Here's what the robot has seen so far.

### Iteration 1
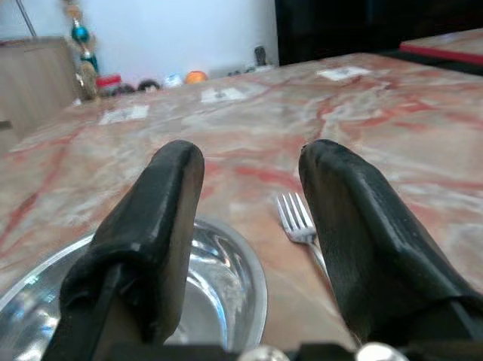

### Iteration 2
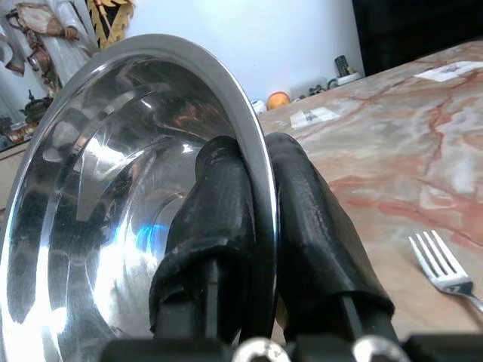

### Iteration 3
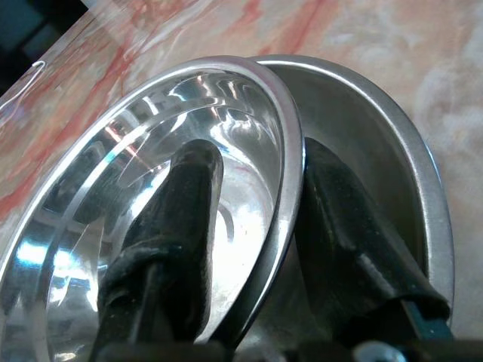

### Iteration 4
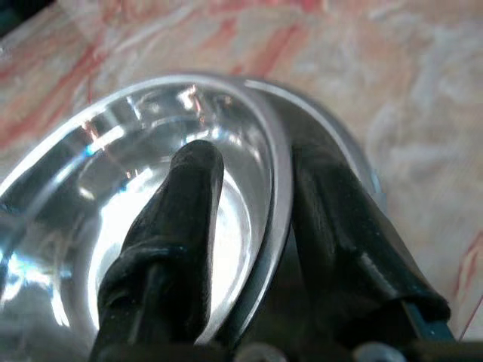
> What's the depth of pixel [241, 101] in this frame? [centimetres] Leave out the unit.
12.2
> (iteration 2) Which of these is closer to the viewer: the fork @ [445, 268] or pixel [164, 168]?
pixel [164, 168]
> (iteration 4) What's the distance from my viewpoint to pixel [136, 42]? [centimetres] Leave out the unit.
35.0
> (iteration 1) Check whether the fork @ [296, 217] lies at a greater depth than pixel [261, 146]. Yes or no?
no
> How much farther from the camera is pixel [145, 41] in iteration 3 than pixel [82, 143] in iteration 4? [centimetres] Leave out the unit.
21.5
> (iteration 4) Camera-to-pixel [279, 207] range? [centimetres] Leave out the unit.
7.9
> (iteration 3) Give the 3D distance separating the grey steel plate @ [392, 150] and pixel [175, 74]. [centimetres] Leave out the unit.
10.0
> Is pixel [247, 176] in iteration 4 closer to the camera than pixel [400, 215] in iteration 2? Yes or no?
yes
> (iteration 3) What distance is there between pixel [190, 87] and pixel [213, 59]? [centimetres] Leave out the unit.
1.9
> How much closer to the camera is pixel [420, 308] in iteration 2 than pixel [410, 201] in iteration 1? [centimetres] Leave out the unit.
6.9
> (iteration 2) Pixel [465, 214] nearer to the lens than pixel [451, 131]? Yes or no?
yes
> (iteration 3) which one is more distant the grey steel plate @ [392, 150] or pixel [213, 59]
pixel [213, 59]
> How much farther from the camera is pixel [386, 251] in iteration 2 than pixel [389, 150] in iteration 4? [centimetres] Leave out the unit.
10.9
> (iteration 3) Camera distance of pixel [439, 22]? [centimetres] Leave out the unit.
15.4
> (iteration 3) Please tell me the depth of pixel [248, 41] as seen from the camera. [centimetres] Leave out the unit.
23.7
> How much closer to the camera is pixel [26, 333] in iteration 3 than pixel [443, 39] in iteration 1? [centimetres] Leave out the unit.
73.9
